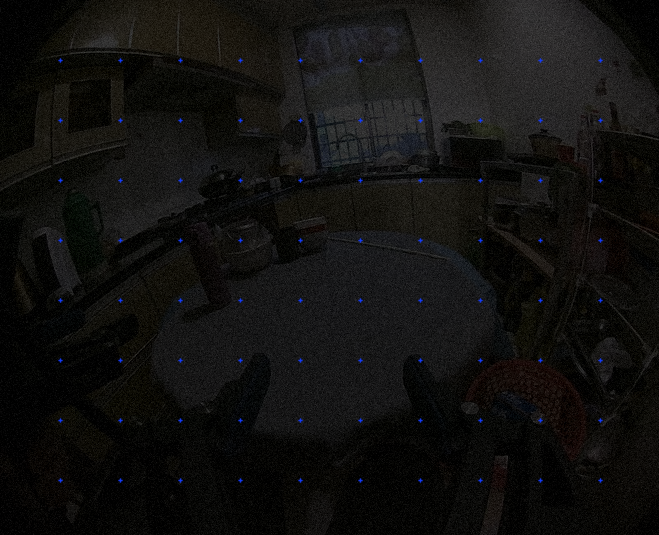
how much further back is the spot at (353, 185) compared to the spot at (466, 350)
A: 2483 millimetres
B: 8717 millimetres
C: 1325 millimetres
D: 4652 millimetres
C: 1325 millimetres

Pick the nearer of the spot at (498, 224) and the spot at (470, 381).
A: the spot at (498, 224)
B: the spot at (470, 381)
B: the spot at (470, 381)

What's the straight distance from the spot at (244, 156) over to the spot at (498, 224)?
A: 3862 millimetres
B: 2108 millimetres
B: 2108 millimetres

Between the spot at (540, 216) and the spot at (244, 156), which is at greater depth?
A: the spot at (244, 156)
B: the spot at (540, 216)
A: the spot at (244, 156)

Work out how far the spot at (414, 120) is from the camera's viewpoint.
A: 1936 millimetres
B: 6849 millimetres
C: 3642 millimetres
A: 1936 millimetres

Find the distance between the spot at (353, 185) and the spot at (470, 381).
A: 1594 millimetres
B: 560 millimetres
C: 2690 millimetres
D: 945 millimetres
A: 1594 millimetres

